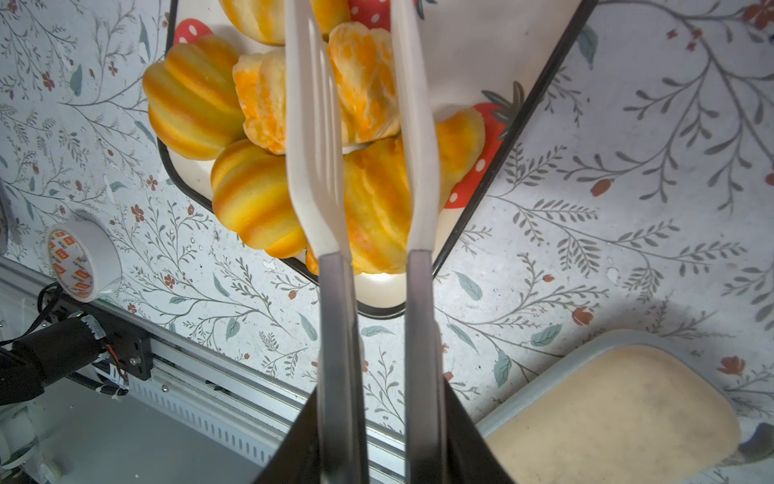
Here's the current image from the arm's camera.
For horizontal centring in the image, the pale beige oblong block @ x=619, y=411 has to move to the left.
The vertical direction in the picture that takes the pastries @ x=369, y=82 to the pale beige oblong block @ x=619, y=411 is down.
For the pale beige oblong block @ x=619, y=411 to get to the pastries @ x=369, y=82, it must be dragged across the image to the left.
